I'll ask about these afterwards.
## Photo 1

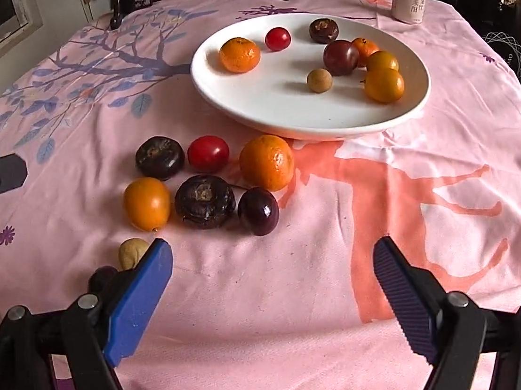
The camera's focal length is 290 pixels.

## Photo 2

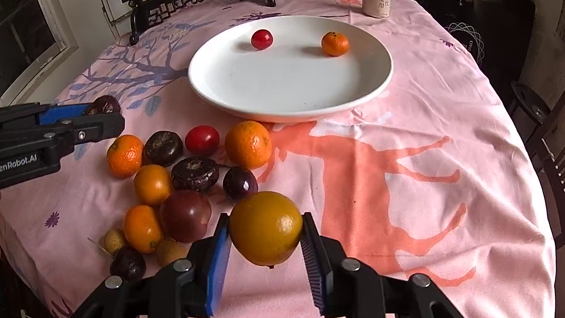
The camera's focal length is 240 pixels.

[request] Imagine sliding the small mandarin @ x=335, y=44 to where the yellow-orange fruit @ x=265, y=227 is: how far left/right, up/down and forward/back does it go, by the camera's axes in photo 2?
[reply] Left by 0.091 m; down by 0.182 m; back by 0.182 m
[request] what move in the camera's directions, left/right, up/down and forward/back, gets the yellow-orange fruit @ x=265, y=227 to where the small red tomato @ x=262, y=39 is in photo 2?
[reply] Left by 0.007 m; up by 0.204 m; forward by 0.216 m
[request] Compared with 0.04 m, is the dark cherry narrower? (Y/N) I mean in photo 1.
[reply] Y
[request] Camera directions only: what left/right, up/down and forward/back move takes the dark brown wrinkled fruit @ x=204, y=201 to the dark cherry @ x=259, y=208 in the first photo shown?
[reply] Right by 0.037 m; down by 0.002 m; back by 0.011 m
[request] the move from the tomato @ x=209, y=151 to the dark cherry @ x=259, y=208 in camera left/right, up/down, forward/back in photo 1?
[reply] Right by 0.040 m; down by 0.037 m; back by 0.039 m
